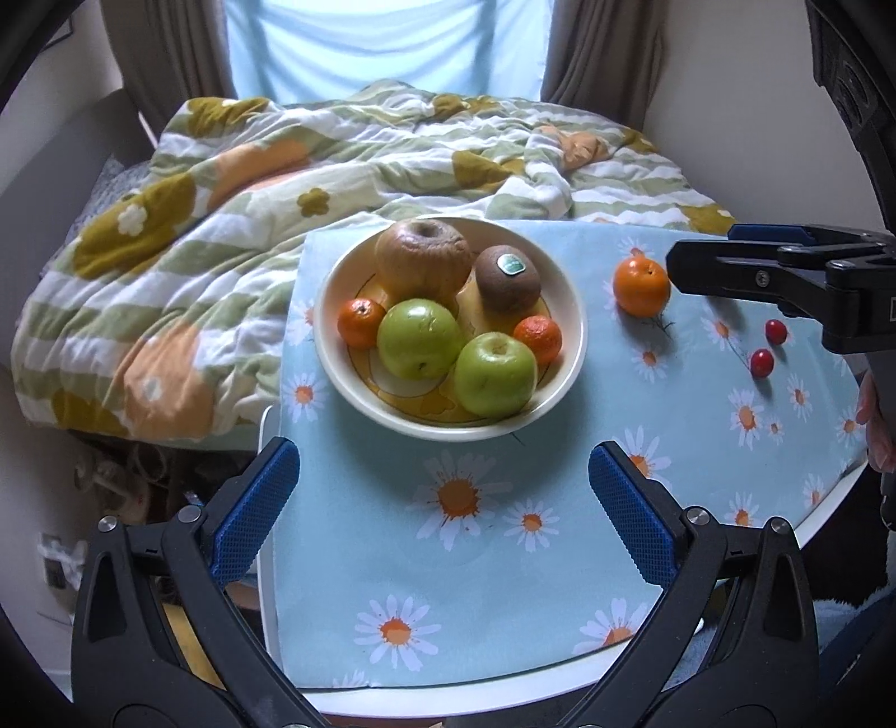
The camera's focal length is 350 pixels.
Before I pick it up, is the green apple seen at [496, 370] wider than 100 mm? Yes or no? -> No
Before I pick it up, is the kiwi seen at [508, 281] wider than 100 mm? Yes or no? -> No
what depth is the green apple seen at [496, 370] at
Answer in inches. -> 7.7 in.
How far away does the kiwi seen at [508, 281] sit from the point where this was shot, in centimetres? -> It's about 24.9 cm away.
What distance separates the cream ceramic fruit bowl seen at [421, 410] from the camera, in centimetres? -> About 22.8 cm.
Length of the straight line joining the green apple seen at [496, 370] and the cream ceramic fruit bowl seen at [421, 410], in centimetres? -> Somewhere around 6.3 cm.
